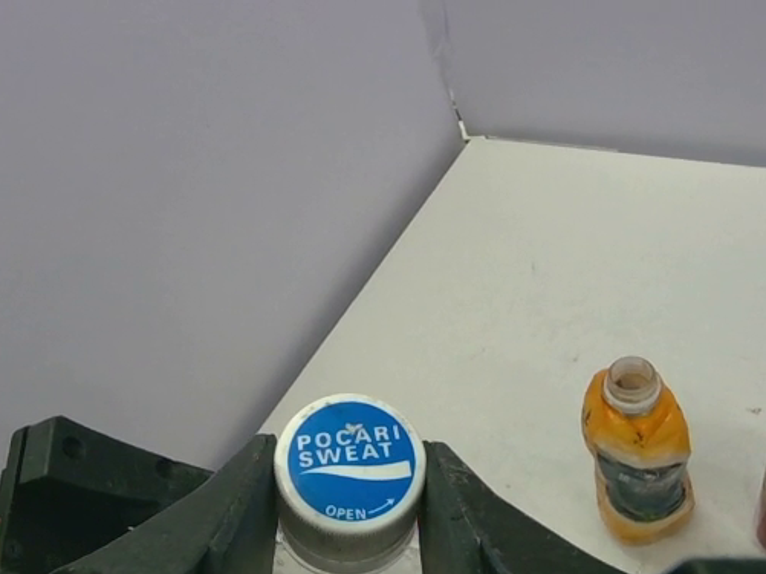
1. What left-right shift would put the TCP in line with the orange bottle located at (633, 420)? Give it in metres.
0.162 m to the right
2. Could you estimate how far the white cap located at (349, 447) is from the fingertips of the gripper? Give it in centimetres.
2.6 cm
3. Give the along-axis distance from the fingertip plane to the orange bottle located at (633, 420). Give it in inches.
5.6 in
